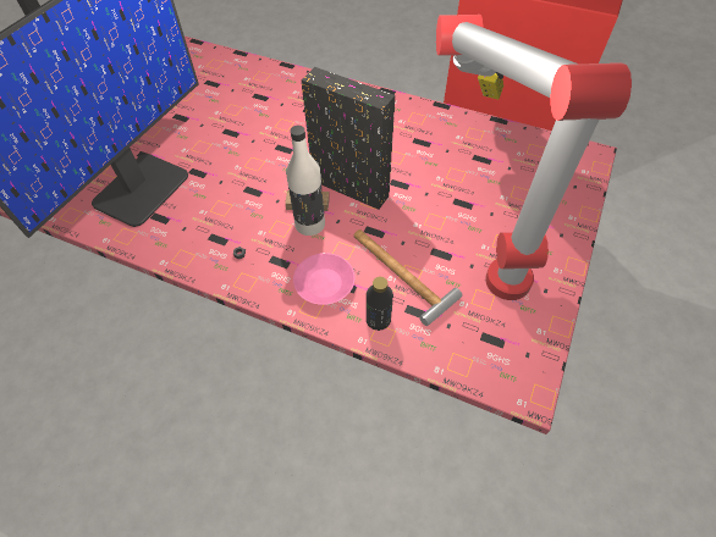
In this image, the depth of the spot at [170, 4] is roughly 1.22 m.
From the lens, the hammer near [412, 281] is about 1.18 m away.
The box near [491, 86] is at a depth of 1.36 m.
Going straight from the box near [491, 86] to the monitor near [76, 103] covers 0.99 m.
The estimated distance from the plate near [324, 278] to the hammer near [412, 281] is 0.20 m.
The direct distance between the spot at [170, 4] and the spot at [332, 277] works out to 0.75 m.
